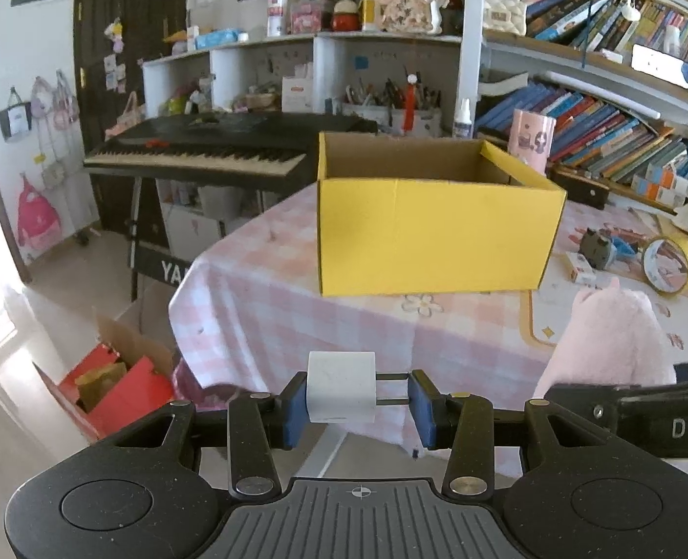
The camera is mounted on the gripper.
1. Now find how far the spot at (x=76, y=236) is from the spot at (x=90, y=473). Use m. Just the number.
2.650
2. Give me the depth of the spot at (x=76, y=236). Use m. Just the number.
1.993
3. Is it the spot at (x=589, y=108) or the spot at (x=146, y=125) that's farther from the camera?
spot at (x=146, y=125)
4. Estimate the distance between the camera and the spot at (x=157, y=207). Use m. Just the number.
1.698
